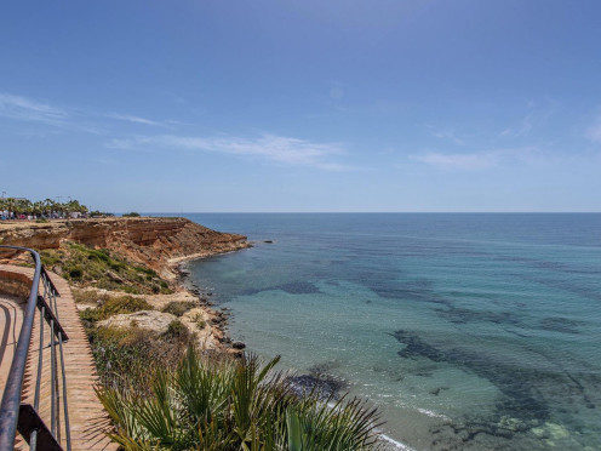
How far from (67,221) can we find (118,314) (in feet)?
103

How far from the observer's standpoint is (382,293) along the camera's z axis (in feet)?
109

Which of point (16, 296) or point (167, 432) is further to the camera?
point (16, 296)

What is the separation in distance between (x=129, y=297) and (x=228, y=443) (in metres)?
16.5

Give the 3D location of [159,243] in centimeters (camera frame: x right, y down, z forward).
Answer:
(-2231, 286, 6002)

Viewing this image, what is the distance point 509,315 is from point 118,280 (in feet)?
96.4

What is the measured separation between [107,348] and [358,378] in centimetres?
1102

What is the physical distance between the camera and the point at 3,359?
6.05 meters

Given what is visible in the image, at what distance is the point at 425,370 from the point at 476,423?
14.6 ft

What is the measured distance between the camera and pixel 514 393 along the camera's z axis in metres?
15.0

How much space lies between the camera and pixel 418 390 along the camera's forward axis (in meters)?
15.6

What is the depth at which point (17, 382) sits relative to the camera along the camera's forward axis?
2222 millimetres

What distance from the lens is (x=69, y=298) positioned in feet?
28.9

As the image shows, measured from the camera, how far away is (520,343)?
66.5ft

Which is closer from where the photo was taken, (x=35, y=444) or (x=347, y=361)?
(x=35, y=444)

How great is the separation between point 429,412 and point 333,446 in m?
11.3

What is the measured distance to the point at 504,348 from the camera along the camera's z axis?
19.7 metres

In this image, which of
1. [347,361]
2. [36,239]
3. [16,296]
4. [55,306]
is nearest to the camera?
[55,306]

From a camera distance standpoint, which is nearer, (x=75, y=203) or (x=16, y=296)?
(x=16, y=296)

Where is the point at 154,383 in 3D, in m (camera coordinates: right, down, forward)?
(-2.07, 2.27, 5.39)

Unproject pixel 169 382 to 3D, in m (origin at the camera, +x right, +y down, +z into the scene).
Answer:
(-2.05, 2.47, 5.90)

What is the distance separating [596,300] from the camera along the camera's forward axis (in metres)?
28.6

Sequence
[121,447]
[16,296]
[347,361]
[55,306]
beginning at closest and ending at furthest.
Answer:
[121,447] → [55,306] → [16,296] → [347,361]
